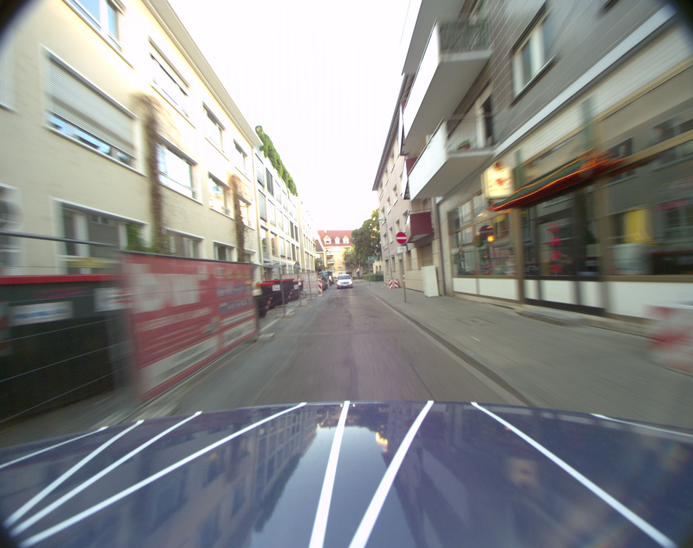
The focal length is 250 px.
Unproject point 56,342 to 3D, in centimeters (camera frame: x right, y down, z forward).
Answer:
(-344, 81, 293)

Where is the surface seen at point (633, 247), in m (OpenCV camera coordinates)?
(4.90, -0.44, 4.20)

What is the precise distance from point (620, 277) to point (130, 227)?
13.2 metres

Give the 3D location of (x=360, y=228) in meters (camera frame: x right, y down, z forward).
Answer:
(2.51, -8.07, 44.35)

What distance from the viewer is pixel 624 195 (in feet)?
14.0

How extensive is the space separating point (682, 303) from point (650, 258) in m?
0.94

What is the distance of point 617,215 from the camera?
14.2 ft

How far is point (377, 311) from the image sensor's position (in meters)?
10.6

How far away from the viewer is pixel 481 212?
8570 mm

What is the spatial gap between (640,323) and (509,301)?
10.3ft

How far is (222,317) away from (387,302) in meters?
9.37

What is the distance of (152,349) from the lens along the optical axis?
3036 millimetres

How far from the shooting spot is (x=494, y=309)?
25.5ft

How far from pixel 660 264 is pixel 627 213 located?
3.98 ft

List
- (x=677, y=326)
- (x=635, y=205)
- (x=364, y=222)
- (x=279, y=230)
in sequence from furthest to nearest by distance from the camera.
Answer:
(x=364, y=222)
(x=279, y=230)
(x=635, y=205)
(x=677, y=326)

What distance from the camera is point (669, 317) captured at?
11.4 ft

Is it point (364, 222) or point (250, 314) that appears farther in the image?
point (364, 222)

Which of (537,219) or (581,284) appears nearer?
(581,284)

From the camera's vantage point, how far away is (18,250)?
5.52 meters

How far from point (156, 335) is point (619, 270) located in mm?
7318

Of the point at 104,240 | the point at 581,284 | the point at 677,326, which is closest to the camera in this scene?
the point at 677,326

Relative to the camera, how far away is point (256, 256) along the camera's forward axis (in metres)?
20.1

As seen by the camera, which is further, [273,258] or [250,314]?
[273,258]
